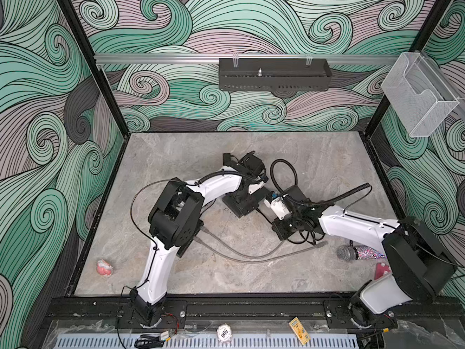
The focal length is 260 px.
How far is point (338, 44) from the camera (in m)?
0.965
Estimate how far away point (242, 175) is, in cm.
70.6
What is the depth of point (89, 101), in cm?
99.1
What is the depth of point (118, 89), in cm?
110.8
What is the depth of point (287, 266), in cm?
84.7
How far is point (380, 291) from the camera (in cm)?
57.2
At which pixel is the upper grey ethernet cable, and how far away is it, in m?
(227, 245), 0.886 m
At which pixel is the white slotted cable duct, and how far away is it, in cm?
(230, 342), 70.6 cm
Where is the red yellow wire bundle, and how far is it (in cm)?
(178, 326), 71.8 cm
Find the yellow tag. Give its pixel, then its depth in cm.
(304, 336), 70.2 cm
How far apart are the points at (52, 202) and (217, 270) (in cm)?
56.0
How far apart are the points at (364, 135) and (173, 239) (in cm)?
111.0
